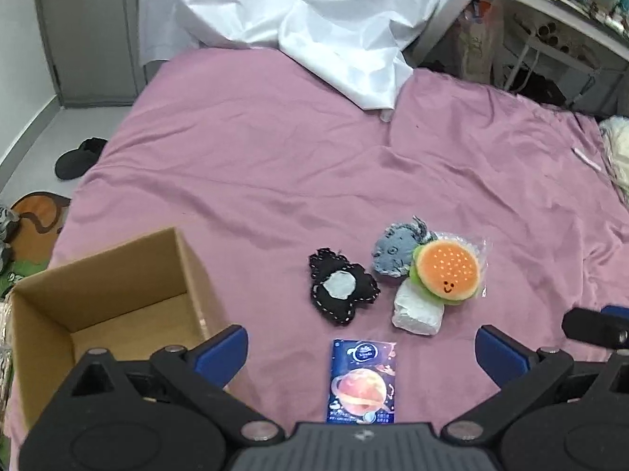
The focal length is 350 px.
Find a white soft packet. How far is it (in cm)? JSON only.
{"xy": [419, 313], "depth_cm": 28.3}
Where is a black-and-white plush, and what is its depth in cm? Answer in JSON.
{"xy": [341, 291], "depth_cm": 29.8}
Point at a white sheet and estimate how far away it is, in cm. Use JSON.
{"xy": [296, 11], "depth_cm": 55.8}
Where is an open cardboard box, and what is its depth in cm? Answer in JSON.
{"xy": [108, 298], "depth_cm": 22.7}
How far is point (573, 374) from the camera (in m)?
0.079
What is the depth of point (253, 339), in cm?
27.7
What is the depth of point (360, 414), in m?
0.244
